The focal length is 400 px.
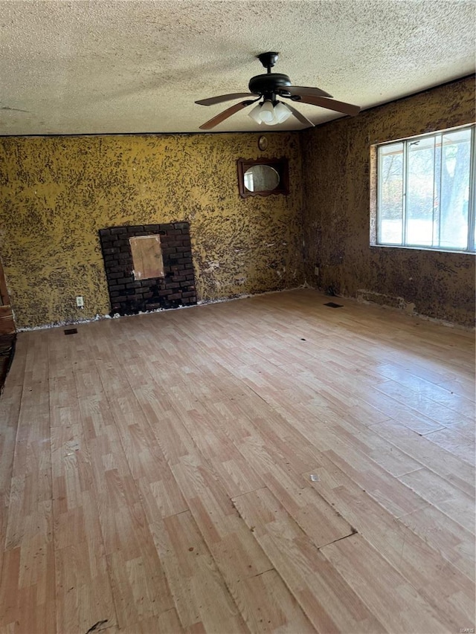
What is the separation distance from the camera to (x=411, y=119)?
4105 mm

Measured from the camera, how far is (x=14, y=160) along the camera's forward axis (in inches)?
185

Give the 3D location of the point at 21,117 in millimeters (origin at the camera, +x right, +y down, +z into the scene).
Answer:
(-2036, -1885, 3748)

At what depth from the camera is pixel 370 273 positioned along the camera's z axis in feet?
16.5

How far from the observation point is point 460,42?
2658 millimetres

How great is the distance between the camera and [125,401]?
2.95 metres

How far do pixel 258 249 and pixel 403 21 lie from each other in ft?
12.6

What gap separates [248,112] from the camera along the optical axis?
4316mm

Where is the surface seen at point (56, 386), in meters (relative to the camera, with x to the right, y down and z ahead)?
(-1.52, 0.58, 3.33)

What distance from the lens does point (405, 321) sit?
434 cm

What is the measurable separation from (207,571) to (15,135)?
16.5 ft

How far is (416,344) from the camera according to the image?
3.66 m

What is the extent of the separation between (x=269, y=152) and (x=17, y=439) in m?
4.95

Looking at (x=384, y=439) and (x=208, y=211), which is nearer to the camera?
(x=384, y=439)

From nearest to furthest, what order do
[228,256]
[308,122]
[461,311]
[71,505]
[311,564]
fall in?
1. [311,564]
2. [71,505]
3. [308,122]
4. [461,311]
5. [228,256]

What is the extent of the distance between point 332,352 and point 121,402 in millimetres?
1867

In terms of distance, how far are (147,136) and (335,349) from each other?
369 cm

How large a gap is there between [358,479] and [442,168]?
3.32 metres

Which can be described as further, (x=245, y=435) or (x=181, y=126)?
(x=181, y=126)

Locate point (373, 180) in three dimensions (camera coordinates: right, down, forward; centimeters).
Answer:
(162, -163, 476)

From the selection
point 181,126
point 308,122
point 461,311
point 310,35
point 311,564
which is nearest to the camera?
point 311,564

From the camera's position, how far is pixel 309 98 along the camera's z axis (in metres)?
2.72

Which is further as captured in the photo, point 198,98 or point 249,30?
point 198,98
